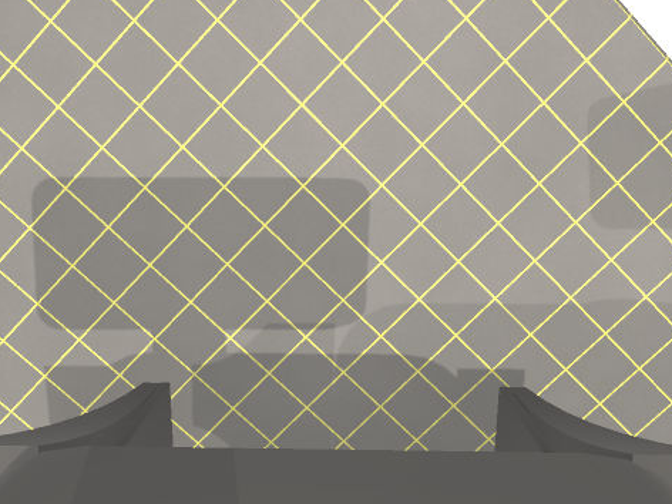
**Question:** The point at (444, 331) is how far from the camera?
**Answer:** 14 cm

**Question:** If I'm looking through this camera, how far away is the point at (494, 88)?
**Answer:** 13 cm

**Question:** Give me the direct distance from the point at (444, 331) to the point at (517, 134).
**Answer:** 5 cm

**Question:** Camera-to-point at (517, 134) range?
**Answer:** 13 cm

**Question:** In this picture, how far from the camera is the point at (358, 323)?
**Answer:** 13 cm

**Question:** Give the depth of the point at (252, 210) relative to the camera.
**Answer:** 13 cm

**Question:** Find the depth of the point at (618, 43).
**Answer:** 12 cm

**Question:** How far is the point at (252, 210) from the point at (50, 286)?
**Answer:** 5 cm

